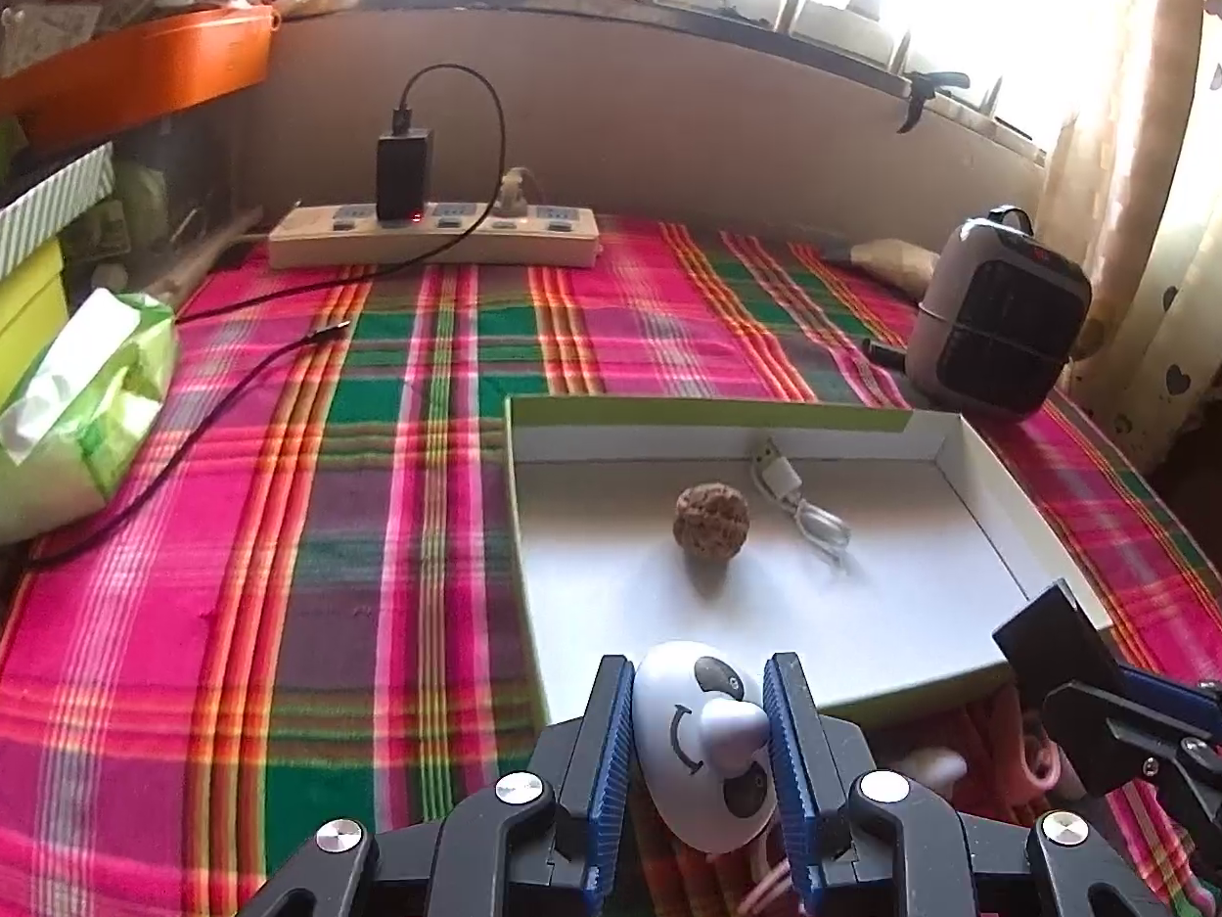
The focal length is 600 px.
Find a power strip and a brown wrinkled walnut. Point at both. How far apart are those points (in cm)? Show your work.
Power strip: at (313, 235), depth ≈ 33.5 cm
Brown wrinkled walnut: at (709, 513), depth ≈ 22.1 cm
Gap across the image ≈ 34.1 cm
Depth gap = 33.5 - 22.1 = 11.4 cm
Distance = √(gap across the image² + depth gap²) = √(34.1² + 11.4²) = 36.0 cm
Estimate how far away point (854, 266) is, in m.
0.56
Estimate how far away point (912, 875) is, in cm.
6.0
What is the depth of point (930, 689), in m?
0.18
